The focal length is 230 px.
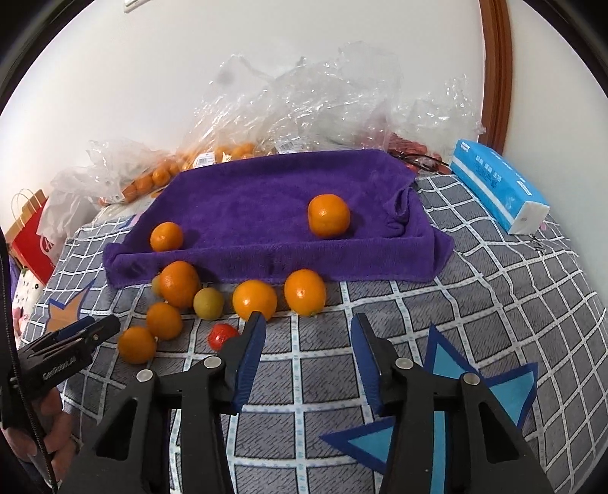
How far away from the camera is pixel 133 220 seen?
311 mm

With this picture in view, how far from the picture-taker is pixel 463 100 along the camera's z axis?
0.950ft

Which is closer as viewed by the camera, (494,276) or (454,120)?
(494,276)

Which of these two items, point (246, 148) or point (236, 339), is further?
point (246, 148)

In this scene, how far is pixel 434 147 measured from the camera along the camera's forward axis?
0.345m

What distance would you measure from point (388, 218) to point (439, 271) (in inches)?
3.20

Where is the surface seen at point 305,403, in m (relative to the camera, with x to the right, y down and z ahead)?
(-0.002, 0.091, 0.128)

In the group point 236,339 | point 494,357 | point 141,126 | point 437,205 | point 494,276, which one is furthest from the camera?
point 141,126

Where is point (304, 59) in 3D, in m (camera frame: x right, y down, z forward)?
(-0.007, -0.386, 0.332)

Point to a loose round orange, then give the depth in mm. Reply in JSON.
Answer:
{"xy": [304, 292], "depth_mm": 165}

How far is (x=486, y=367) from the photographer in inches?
4.75

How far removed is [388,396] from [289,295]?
0.114 meters

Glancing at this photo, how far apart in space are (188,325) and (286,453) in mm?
129

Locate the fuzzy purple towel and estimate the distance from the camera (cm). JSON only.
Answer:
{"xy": [265, 213], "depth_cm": 27.2}

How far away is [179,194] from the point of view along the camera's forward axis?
0.306 m

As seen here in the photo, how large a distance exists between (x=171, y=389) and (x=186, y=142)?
0.464 metres

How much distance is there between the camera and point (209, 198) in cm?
31.3

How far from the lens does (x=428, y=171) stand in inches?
12.10

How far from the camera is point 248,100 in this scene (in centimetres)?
34.3
